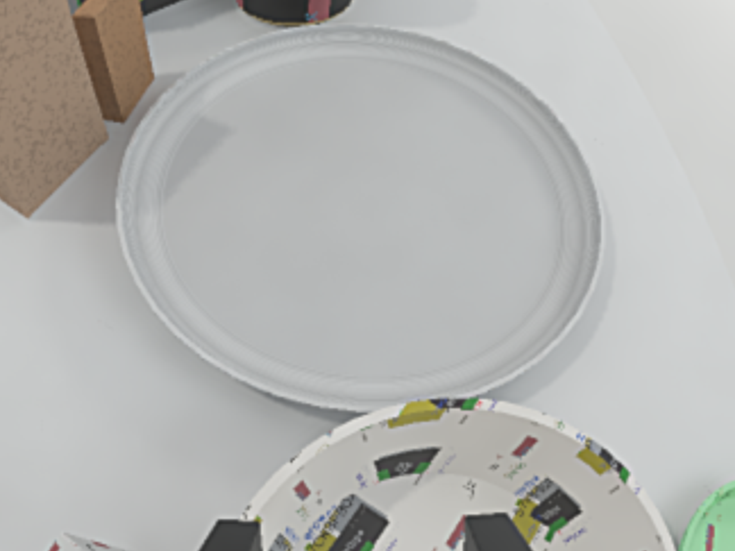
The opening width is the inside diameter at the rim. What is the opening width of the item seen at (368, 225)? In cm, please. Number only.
21
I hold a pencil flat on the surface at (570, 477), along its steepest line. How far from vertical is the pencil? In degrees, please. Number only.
14
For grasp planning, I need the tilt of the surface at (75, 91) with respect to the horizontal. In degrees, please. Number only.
90
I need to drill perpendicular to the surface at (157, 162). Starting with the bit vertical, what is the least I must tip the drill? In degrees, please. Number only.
22
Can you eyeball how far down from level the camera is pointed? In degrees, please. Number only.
58
